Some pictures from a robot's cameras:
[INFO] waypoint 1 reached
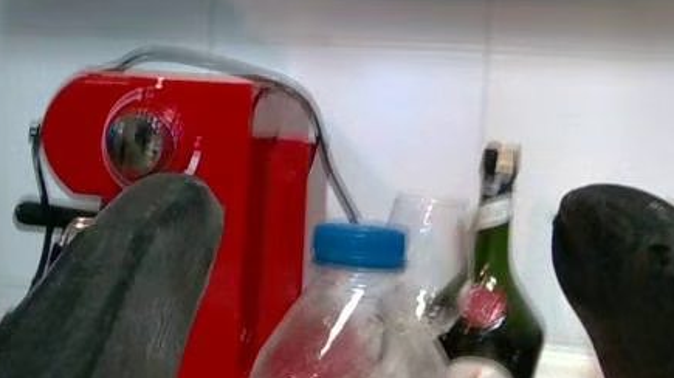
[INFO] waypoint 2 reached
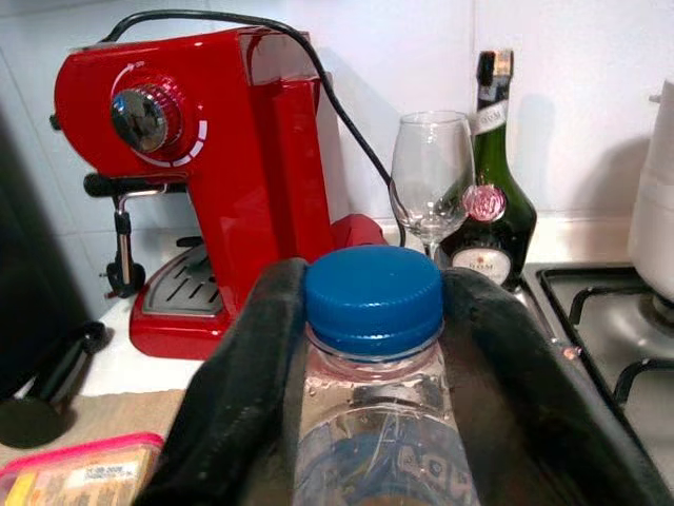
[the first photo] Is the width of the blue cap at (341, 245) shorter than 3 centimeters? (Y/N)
Y
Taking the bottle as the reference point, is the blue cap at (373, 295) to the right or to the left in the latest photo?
left
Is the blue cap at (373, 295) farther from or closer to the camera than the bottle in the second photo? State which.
closer
